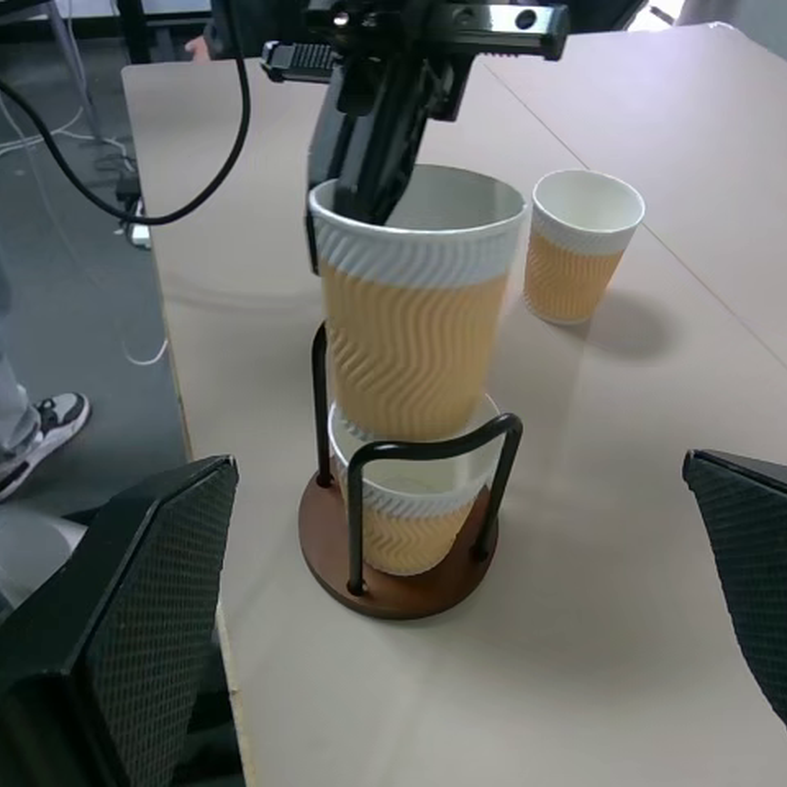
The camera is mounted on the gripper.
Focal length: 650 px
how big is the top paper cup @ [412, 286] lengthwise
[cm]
Roughly 9.9 centimeters.
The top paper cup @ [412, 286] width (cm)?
Roughly 6.0 centimeters.
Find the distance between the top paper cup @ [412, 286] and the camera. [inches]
Roughly 7.8 inches.
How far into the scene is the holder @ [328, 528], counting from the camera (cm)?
Roughly 33.3 centimeters.
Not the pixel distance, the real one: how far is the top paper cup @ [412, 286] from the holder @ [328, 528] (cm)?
Roughly 17.4 centimeters.
